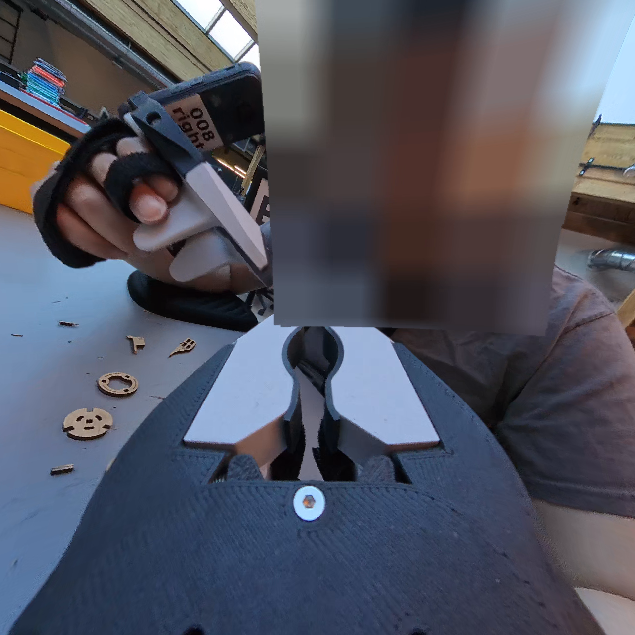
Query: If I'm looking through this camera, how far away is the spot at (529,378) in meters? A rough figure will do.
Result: 0.28 m
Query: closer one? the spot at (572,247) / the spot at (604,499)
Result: the spot at (604,499)
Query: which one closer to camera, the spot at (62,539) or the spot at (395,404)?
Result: the spot at (395,404)
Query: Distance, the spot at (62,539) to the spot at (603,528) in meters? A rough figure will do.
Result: 0.36 m
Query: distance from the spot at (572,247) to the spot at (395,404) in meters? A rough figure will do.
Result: 6.13 m
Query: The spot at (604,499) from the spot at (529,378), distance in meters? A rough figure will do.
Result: 0.10 m
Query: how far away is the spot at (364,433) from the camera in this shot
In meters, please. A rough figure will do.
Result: 0.07 m
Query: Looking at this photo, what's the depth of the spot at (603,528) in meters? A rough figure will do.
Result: 0.21 m
